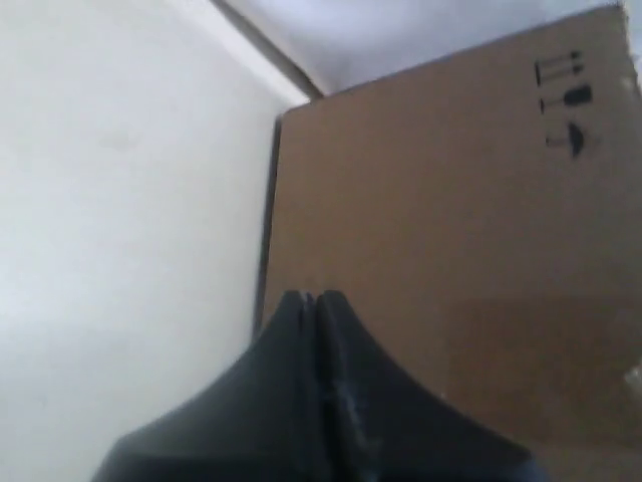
Does the camera see pixel (448, 168) from a shorter distance than pixel (607, 284)?
no
Pixel (430, 168) and the cardboard box at (451, 252): distance? Answer in a sentence.
distance from pixel (430, 168) to the cardboard box at (451, 252) is roughly 4.4 cm
Out of pixel (283, 410) and the cardboard box at (451, 252), which one is the farther away? Answer in a sentence.
Of pixel (283, 410) and the cardboard box at (451, 252), the camera is farther from the cardboard box at (451, 252).
Which is at a greater distance from the camera, pixel (543, 202) or pixel (430, 168)? Answer in a sentence.
Between pixel (430, 168) and pixel (543, 202), the one that lies farther from the camera is pixel (430, 168).
Measure the straight-line distance from pixel (578, 29) to pixel (448, 168). Tell me briefly.
The estimated distance from pixel (448, 168) to pixel (578, 29) is 8.1 cm.
How far do you reckon pixel (283, 410) is from pixel (590, 342)? Tell me briefly.
The straight-line distance between pixel (283, 410) and pixel (590, 342) is 16.3 cm.
For my depth test, please say which of pixel (590, 342) and pixel (578, 29) is the farther object. Answer in a sentence.
Comparing pixel (590, 342) with pixel (578, 29), the object at greater depth is pixel (578, 29).
